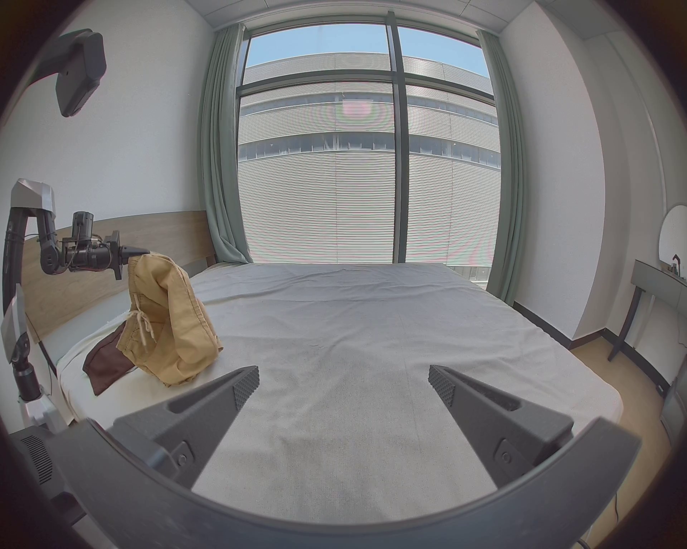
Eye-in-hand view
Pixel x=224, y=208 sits 129 centimeters from the camera.
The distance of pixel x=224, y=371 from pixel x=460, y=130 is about 209 centimeters.
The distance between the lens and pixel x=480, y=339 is 49 centimeters.
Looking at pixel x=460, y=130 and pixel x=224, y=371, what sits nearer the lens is pixel x=224, y=371.
